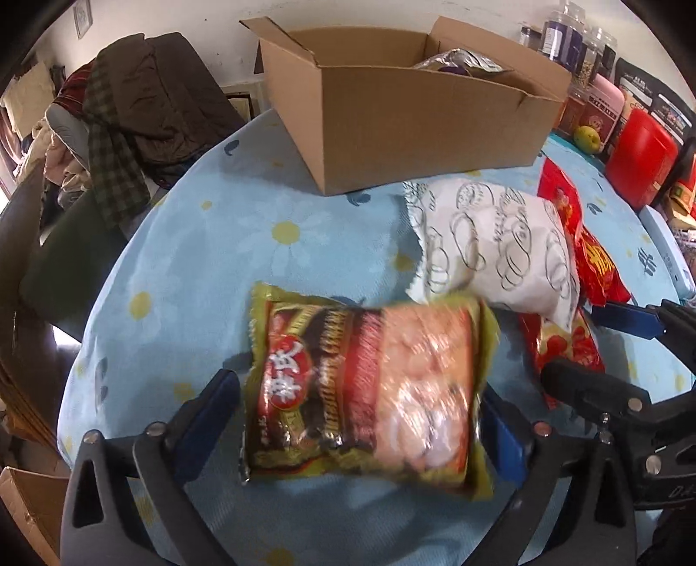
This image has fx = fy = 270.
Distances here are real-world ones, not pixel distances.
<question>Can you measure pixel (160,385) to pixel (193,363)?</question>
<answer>0.8 inches.</answer>
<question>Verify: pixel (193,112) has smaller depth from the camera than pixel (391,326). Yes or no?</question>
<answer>No.</answer>
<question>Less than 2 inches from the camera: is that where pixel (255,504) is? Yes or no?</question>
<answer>No.</answer>
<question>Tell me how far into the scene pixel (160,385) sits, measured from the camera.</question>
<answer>3.7 inches.</answer>
